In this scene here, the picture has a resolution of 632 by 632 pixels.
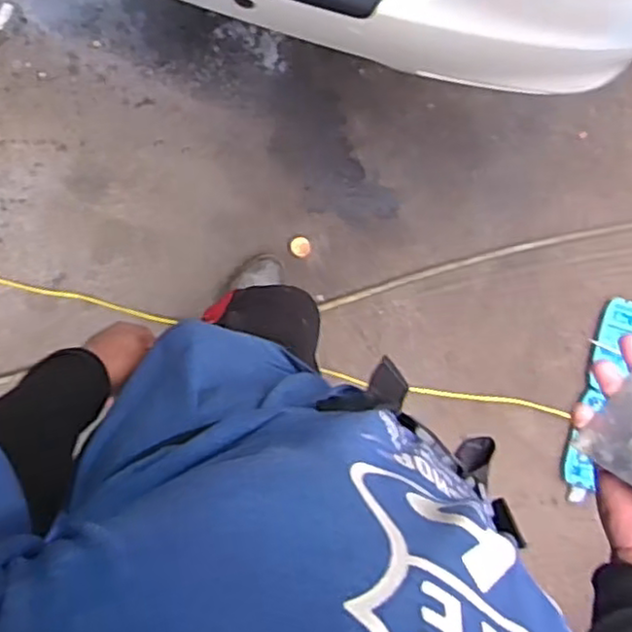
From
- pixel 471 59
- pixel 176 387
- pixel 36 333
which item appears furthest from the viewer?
pixel 36 333

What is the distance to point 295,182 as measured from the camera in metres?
1.397

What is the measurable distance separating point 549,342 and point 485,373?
0.158 m

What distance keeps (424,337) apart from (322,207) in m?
0.344

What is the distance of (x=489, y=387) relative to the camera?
1.449m

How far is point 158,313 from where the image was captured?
1.402m

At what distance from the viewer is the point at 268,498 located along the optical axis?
243mm

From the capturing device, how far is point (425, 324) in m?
1.417

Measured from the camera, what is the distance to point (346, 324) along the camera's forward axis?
140.3cm

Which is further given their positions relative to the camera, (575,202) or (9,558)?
(575,202)

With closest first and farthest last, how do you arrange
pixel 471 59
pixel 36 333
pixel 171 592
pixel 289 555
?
1. pixel 171 592
2. pixel 289 555
3. pixel 471 59
4. pixel 36 333

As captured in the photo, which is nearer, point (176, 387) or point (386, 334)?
point (176, 387)

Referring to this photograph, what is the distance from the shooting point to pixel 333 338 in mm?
1398

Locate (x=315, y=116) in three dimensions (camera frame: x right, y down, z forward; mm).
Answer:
(0, -418, 1398)

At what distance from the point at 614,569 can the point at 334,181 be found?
3.386 ft

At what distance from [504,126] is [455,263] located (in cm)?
30.5

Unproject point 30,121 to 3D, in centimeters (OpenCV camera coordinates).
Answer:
(-58.2, -39.9, 137.2)

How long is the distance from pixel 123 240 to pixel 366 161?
52.6 centimetres

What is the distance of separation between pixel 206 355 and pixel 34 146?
1.016m

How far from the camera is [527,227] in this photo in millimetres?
1451

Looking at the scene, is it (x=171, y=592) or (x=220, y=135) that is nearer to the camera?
(x=171, y=592)

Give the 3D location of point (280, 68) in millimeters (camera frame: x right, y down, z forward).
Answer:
(-73, -514, 1381)

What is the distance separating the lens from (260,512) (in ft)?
0.762
